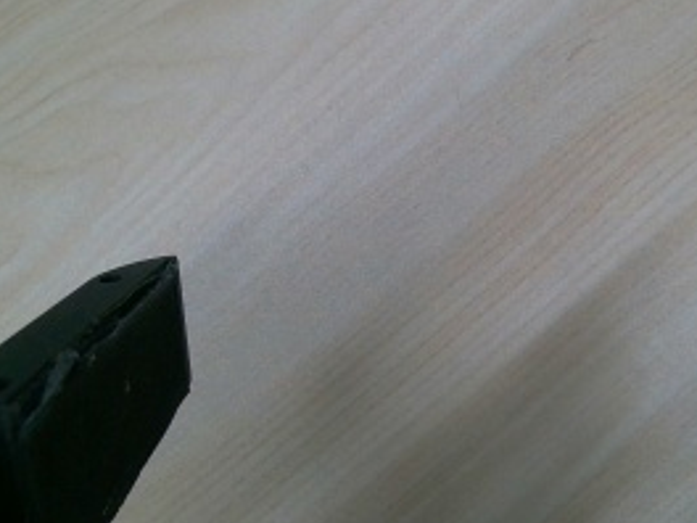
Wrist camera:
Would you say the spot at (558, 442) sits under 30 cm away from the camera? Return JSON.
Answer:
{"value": true}
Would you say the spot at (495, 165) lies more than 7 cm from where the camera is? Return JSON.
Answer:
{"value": true}
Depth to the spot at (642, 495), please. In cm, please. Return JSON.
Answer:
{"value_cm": 11.5}
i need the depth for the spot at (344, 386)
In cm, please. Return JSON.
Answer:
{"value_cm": 13.0}
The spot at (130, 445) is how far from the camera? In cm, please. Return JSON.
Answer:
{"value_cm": 8.0}
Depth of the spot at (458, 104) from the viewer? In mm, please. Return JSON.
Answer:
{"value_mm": 138}
